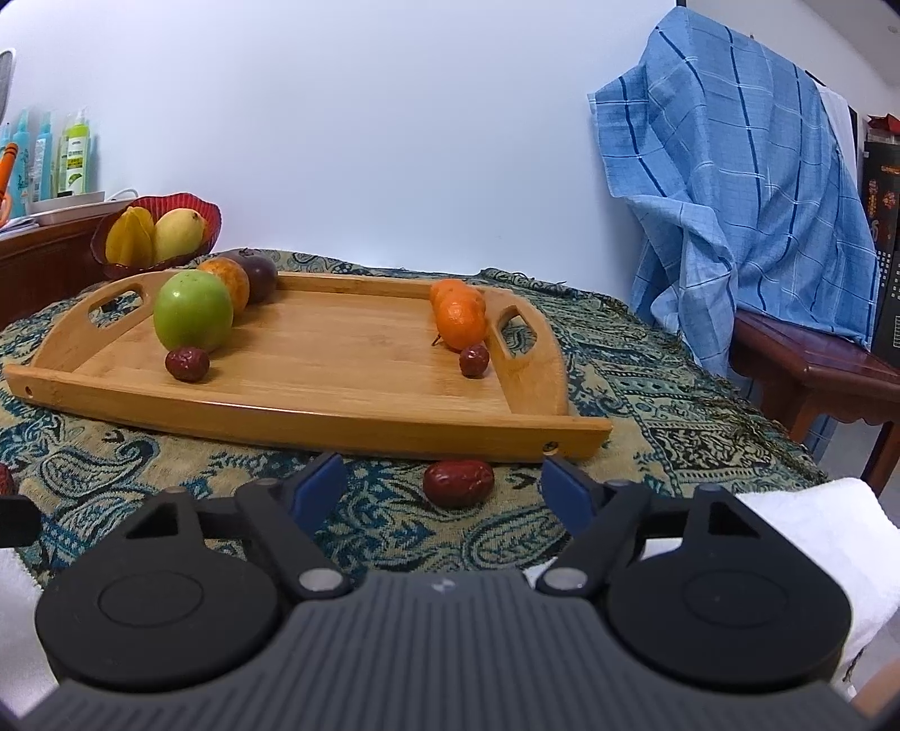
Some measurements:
Operator: I'd like to know the width of the red date at [464, 483].
Robot: about 0.021 m
Operator: Check which of the green apple at [192, 310] and the blue cloth at [717, 140] is farther from the camera.
Robot: the blue cloth
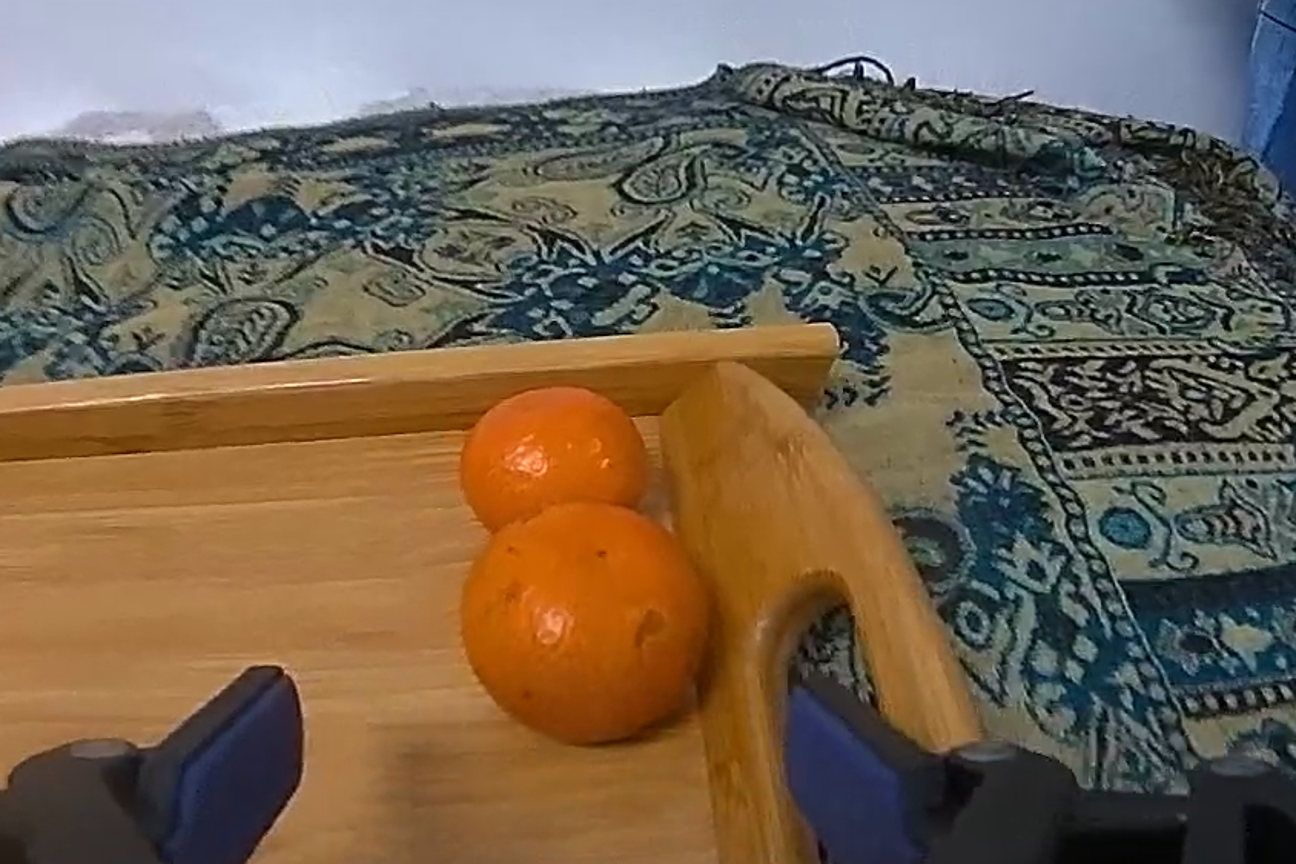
Operator: I'd like to know the width of the small orange at [581, 611].
Robot: about 0.042 m
Operator: Check which of the small orange at [581, 611] and the wooden tray at [86, 554] is farther from the camera.
Robot: the wooden tray
